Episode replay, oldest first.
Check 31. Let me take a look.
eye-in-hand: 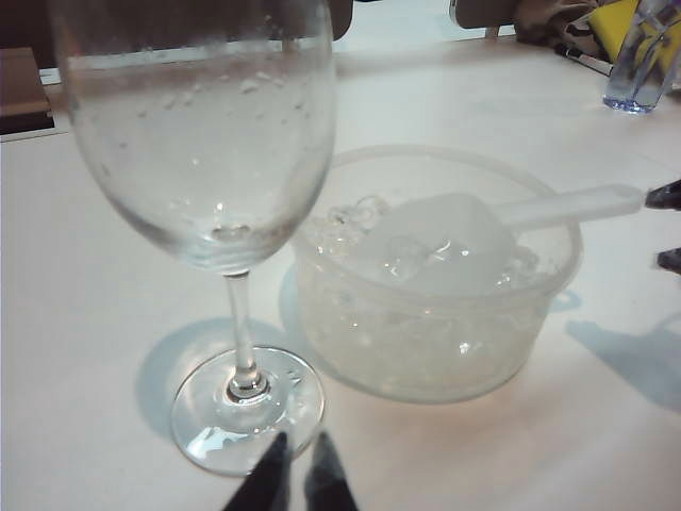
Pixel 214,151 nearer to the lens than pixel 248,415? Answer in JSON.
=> {"estimate": true}
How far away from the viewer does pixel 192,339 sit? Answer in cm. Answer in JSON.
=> {"estimate_cm": 27.4}
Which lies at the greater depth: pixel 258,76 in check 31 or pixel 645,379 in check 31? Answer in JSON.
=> {"estimate": "pixel 645,379 in check 31"}
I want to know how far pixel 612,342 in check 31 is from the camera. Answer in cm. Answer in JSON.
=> {"estimate_cm": 28.8}
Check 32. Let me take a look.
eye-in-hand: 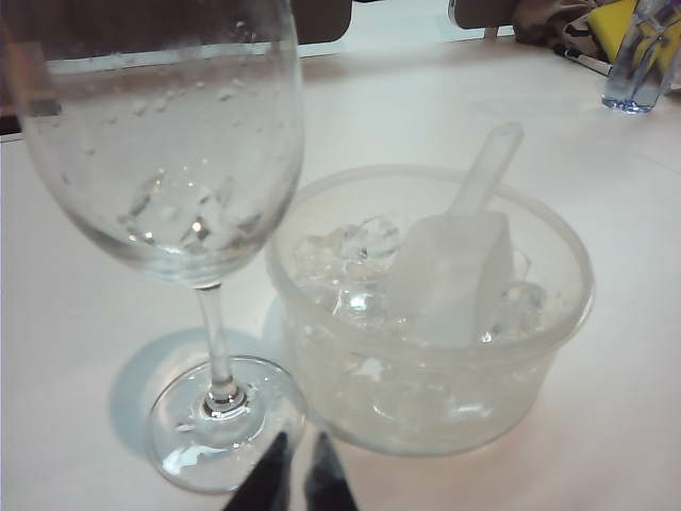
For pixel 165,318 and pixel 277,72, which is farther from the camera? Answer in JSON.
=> {"estimate": "pixel 165,318"}
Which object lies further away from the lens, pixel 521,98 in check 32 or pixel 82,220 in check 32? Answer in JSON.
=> {"estimate": "pixel 521,98 in check 32"}
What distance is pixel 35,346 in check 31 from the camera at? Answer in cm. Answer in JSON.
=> {"estimate_cm": 26.5}
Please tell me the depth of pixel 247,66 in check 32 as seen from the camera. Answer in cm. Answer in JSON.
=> {"estimate_cm": 13.3}
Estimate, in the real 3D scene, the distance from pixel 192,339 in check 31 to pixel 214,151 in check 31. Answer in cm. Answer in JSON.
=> {"estimate_cm": 16.3}
